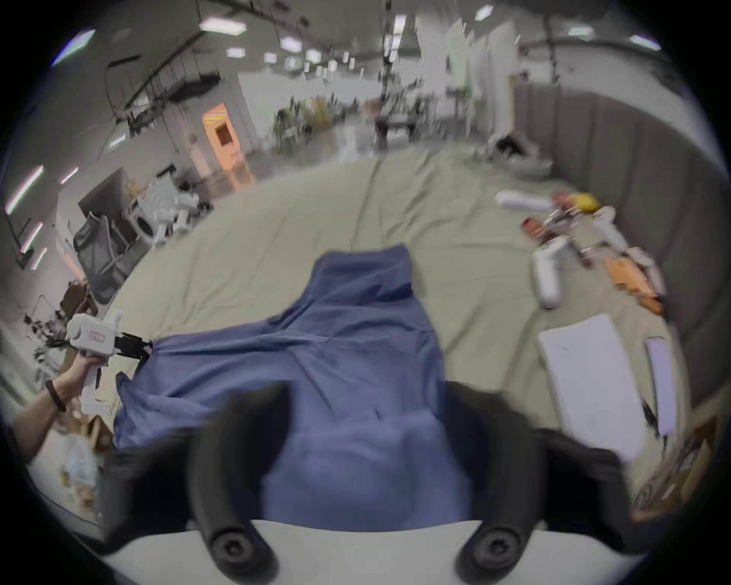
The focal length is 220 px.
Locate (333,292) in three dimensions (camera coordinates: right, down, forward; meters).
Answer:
(-0.047, -0.001, 0.310)

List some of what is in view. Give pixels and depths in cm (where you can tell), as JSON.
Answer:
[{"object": "padded grey wall", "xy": [632, 198]}, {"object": "white board", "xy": [588, 379]}, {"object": "blue cloth", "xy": [366, 395], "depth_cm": 21.4}]

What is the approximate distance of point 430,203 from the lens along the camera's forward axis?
44.2cm

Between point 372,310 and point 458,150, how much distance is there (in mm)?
819

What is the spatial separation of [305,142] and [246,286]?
18.501 ft

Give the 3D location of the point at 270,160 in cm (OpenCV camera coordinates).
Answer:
(-214.2, -297.5, 399.3)

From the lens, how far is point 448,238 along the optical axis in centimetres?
35.4

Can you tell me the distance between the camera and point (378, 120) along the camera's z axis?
2.99 m

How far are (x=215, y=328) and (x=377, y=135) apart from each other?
14.350 ft

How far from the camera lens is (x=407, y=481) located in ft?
0.48

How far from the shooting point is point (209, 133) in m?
4.31

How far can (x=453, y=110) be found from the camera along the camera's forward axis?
309.4 cm

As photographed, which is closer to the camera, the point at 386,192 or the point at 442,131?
the point at 386,192

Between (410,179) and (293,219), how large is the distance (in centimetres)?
33.9

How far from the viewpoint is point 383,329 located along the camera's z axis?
261 mm

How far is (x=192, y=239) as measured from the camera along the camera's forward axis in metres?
0.65

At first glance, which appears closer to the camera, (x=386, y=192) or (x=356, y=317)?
(x=356, y=317)

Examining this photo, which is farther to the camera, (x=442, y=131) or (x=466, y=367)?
(x=442, y=131)
